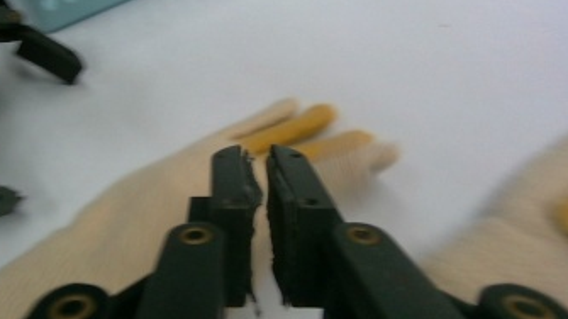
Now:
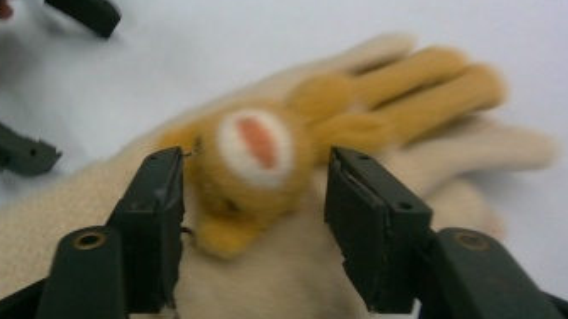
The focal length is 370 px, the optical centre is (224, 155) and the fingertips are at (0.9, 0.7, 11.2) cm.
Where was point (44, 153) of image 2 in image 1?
[8, 197]
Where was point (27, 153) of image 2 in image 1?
out of view
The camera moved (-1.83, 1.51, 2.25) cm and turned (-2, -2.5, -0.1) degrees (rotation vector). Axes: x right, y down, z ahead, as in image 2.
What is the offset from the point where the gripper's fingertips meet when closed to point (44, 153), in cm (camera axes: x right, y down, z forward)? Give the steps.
Match in image 1: (8, 197)
Lens distortion: small
With the camera's turn undone = (8, 197) rotated by (2, 2.5, 0.1) degrees = (30, 183)
Disparity in y = 183 − 153 = 30 px
Pixels from centre = 183 − 155 = 28 px
Depth = (focal length × move down − pixels from centre × move ahead) ÷ disparity = (370 × 1.51 − 28 × 2.25) ÷ 30 = (558.7 − 63) ÷ 30 = 495.7 ÷ 30 = 16.5 cm
Right of the camera = (x − centre x) × depth ÷ focal length = (44 − 224) × 16.5 ÷ 370 = -8.0 cm
Down from the camera = (y − centre y) × depth ÷ focal length = (153 − 155) × 16.5 ÷ 370 = -0.1 cm
From the fingertips = (right, down, depth) − fingertips = (-8.0, -0.1, 16.5) − (0.9, 0.7, 11.2) = (-8.9, -0.8, 5.3) cm
Is that point where the fingertips would close? no
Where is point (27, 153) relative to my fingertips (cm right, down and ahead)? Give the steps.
Match in image 1: out of view, so can't triangulate
Estimated depth ≈ 15.3 cm
Right of the camera = (x − centre x) × depth ÷ focal length = (27 − 224) × 15.3 ÷ 370 = -8.1 cm
Down from the camera = (y − centre y) × depth ÷ focal length = (153 − 155) × 15.3 ÷ 370 = -0.1 cm
From the fingertips = (right, down, depth) − fingertips = (-8.1, -0.1, 15.3) − (0.9, 0.7, 11.2) = (-9.0, -0.8, 4.1) cm
Is that point where the fingertips would close? no
